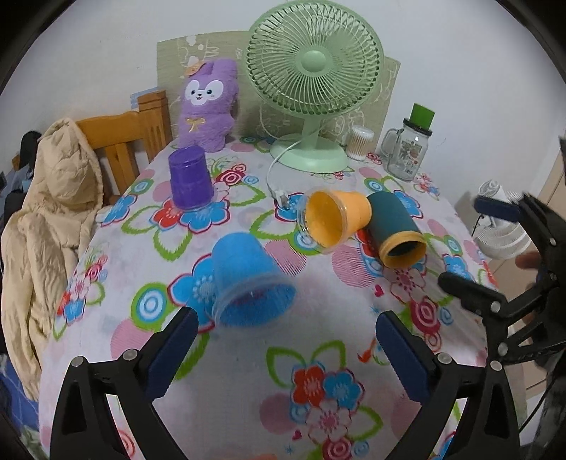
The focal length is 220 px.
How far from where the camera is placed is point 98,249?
9.01 inches

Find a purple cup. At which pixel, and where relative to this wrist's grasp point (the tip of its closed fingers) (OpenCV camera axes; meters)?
[191, 182], offset (-0.127, -0.122, 0.137)

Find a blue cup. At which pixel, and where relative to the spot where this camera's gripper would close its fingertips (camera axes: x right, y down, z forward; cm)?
[248, 283], offset (-2.6, -0.9, 1.8)

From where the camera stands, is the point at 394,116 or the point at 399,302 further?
the point at 394,116

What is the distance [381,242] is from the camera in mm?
249

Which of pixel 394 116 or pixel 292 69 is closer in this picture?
pixel 292 69

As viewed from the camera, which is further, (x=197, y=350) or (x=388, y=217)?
(x=388, y=217)

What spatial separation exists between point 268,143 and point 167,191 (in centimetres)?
27.4

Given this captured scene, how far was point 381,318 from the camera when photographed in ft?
0.34

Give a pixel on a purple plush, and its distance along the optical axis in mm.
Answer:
(209, 103), 358 mm

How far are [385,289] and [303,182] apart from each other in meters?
0.23

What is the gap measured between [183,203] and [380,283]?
0.29 metres

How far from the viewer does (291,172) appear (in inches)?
15.71

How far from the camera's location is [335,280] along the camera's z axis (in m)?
0.24

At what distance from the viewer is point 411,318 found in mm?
217

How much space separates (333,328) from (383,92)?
553 mm

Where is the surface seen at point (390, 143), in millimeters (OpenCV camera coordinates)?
(256, -252, 441)

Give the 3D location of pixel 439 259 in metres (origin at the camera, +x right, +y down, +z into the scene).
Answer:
(0.250, 0.020, 0.287)

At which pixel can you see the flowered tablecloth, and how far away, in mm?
(329, 407), 152 mm

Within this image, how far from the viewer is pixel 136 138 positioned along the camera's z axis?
429 mm

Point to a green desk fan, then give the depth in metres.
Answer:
(311, 81), 0.248 metres

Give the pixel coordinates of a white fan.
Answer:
(502,230)

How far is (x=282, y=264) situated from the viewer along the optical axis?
25.2 centimetres
